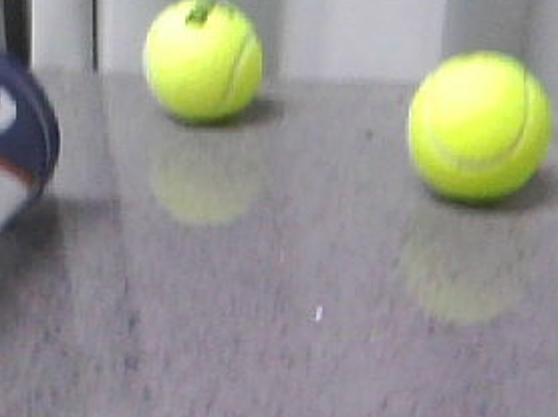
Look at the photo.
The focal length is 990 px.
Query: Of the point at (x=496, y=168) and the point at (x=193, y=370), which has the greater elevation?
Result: point at (x=496, y=168)
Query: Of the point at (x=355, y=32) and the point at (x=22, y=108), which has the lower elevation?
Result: point at (x=355, y=32)
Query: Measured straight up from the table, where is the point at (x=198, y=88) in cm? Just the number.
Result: 2.7
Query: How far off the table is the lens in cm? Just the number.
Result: 18.2
